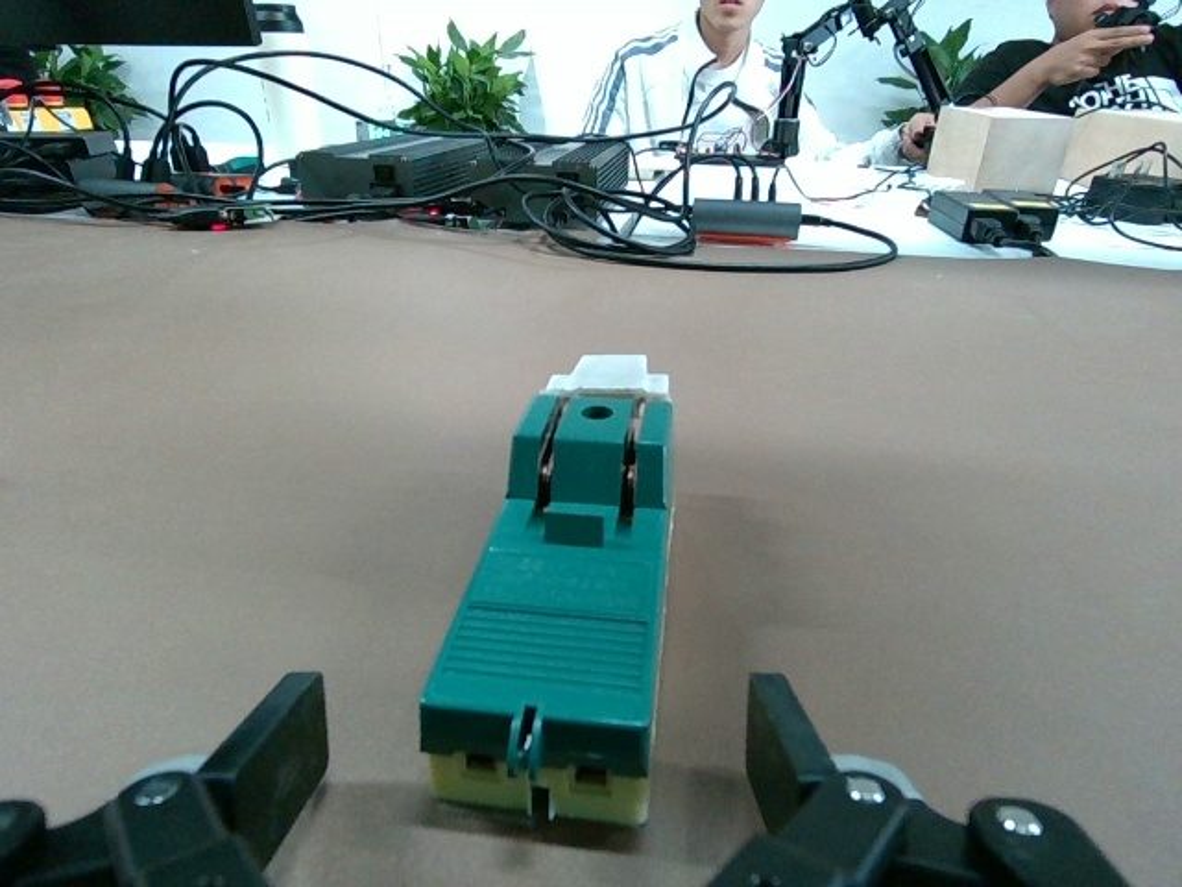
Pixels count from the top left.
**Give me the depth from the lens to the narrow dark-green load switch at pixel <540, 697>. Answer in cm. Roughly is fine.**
13

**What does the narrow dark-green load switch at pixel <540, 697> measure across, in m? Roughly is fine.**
0.04

